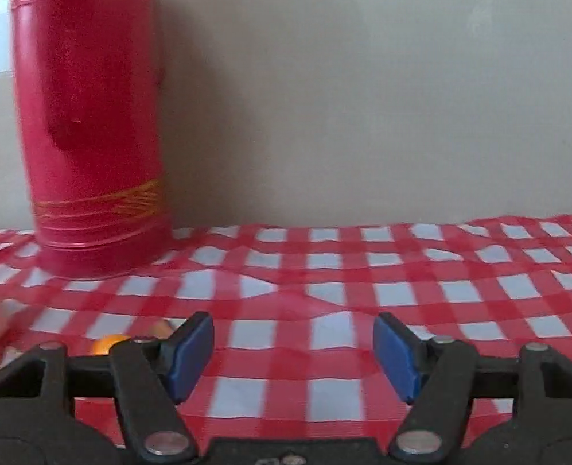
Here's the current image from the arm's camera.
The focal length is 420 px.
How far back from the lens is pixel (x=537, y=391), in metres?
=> Pixel (x=537, y=391) sits about 0.07 metres away.
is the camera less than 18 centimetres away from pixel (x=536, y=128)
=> No.
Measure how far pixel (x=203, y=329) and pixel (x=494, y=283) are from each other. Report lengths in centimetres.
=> Roughly 30 centimetres.
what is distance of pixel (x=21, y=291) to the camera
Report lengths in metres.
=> 0.34 metres, roughly.
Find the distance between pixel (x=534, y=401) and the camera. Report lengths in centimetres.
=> About 6 centimetres.
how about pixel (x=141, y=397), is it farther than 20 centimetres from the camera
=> No.
